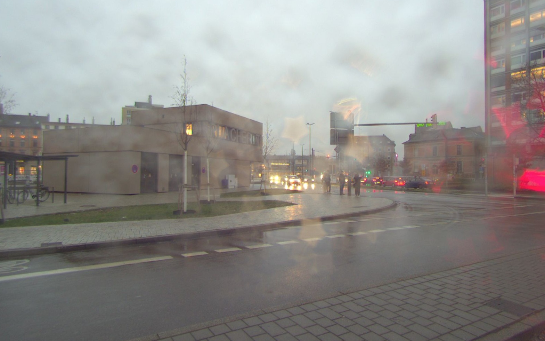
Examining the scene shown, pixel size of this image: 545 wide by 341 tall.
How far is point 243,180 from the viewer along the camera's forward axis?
38.3m

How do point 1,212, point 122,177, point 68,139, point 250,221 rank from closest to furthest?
point 250,221 → point 1,212 → point 122,177 → point 68,139

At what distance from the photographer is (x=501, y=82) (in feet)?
238

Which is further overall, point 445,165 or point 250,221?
point 445,165

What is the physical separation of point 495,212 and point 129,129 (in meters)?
27.3

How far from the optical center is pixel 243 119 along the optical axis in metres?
38.1

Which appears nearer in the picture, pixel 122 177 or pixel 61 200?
pixel 61 200

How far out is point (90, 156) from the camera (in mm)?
23798

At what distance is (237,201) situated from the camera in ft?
59.1

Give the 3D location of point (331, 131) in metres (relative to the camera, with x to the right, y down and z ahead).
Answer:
(4.44, -2.89, 26.33)

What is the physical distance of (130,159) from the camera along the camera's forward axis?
2267cm

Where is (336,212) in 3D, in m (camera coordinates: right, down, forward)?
(2.22, 1.40, 12.07)

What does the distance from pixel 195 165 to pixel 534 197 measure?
2626 centimetres

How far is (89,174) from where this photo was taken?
23.8 metres

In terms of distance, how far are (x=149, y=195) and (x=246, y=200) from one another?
7000 millimetres

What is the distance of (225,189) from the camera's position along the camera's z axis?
1109 inches

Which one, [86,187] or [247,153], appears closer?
[86,187]

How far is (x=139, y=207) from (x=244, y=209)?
6189 mm

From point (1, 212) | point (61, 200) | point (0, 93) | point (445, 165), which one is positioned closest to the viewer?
point (0, 93)

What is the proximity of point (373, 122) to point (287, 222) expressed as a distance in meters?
18.9

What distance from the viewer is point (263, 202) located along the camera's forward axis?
55.8 ft

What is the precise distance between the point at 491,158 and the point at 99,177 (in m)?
64.6

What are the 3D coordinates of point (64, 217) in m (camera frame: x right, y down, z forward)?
(-7.44, 1.64, 11.94)
